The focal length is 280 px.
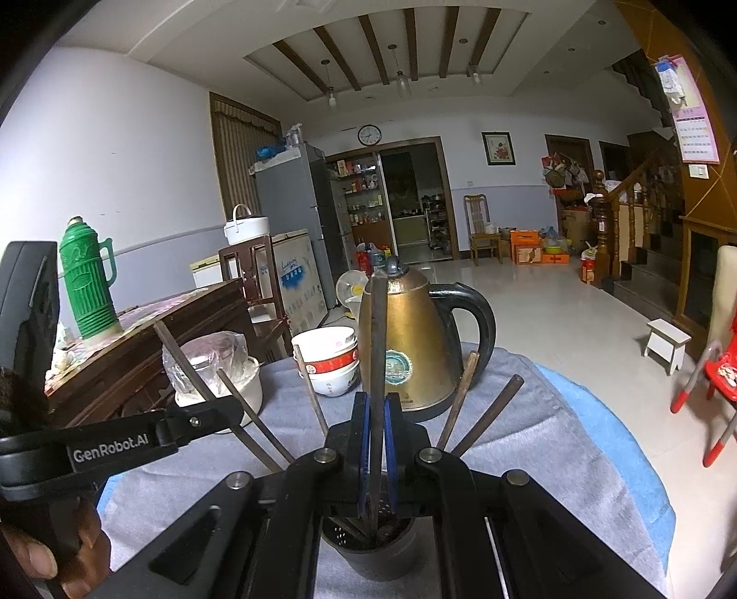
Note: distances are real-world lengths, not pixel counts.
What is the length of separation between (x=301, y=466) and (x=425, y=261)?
4.633 meters

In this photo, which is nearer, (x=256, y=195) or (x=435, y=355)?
(x=435, y=355)

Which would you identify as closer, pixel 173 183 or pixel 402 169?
pixel 173 183

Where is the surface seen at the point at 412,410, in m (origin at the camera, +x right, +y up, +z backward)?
(0.057, -0.125, -0.397)

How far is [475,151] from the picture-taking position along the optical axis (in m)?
3.611

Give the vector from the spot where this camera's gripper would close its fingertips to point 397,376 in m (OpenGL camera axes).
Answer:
(0.032, -0.034, -0.252)

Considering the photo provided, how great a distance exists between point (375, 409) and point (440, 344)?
0.292m

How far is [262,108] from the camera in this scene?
258.5 centimetres

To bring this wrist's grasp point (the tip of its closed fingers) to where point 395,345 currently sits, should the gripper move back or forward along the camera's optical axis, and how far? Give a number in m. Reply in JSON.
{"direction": "forward", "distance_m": 0.246}

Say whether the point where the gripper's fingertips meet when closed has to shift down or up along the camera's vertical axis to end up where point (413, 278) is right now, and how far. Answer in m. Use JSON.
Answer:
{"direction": "up", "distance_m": 0.100}

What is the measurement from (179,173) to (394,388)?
88.34 inches

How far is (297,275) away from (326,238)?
811 millimetres

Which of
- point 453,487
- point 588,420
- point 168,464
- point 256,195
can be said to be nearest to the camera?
point 453,487

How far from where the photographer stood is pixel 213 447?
15.93 inches

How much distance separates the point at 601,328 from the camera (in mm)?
1580

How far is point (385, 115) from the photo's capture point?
11.589 ft

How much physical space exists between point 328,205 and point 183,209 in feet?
5.412

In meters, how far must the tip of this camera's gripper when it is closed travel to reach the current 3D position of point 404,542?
0.129

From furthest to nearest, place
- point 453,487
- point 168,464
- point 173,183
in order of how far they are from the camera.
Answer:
point 173,183 > point 168,464 > point 453,487

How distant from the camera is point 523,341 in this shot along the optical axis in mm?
1694

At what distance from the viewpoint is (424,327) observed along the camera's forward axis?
14.66 inches

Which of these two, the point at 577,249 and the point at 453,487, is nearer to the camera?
the point at 453,487

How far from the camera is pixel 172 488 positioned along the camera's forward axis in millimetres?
309

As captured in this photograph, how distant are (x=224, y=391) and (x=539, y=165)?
16.533ft

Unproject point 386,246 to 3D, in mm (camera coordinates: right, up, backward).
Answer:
(224, 1248, -4390)

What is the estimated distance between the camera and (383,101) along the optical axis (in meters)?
3.329

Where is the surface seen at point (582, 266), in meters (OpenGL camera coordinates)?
(2.306, 0.642, -2.445)
